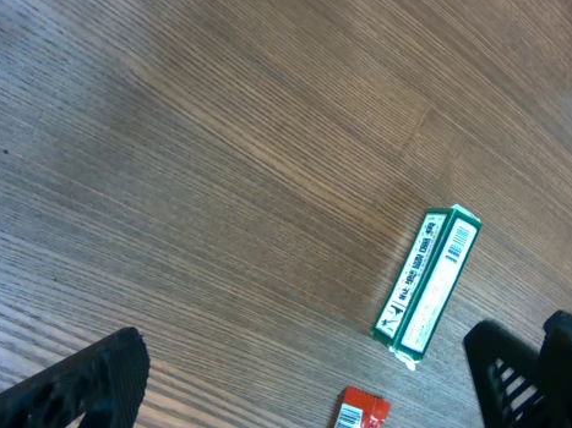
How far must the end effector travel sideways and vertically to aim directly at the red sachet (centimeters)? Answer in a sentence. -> Along its own axes, the gripper should go toward the red sachet by 1.0 centimetres right and 15.8 centimetres down.
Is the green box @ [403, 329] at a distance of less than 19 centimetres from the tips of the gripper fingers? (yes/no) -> yes
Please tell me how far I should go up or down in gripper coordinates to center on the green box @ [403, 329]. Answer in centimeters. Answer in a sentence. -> The up/down move of the end effector in its own frame that lines it up with the green box @ [403, 329] is 9.5 centimetres down.
